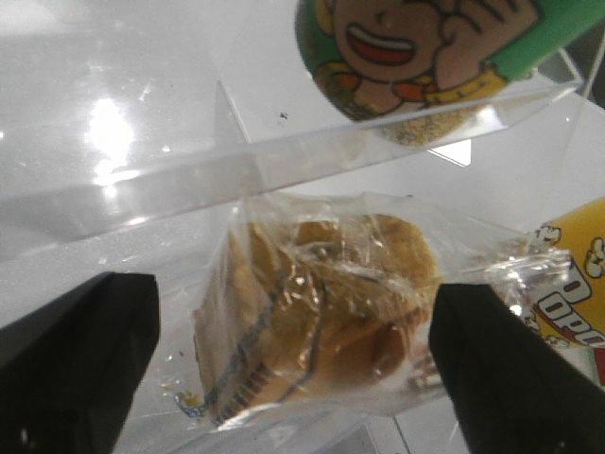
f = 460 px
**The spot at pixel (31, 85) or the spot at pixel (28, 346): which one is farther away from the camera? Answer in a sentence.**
From the camera's viewpoint, the farther of the spot at pixel (31, 85) and the spot at pixel (28, 346) is the spot at pixel (31, 85).

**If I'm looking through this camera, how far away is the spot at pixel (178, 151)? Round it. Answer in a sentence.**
From where the picture was taken, the spot at pixel (178, 151) is about 33cm away.

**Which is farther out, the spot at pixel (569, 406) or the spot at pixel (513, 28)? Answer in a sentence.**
Of the spot at pixel (569, 406) and the spot at pixel (513, 28), the one sitting further away is the spot at pixel (513, 28).

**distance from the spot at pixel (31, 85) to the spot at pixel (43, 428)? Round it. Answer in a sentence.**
The vector from the spot at pixel (31, 85) to the spot at pixel (43, 428) has a length of 29cm.

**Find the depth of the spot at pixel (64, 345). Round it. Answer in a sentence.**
In this image, the depth of the spot at pixel (64, 345) is roughly 8cm.

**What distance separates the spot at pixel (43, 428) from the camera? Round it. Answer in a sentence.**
The distance from the camera to the spot at pixel (43, 428) is 7cm.

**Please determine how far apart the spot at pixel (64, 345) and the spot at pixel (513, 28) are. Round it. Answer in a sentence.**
The vector from the spot at pixel (64, 345) to the spot at pixel (513, 28) has a length of 11cm.

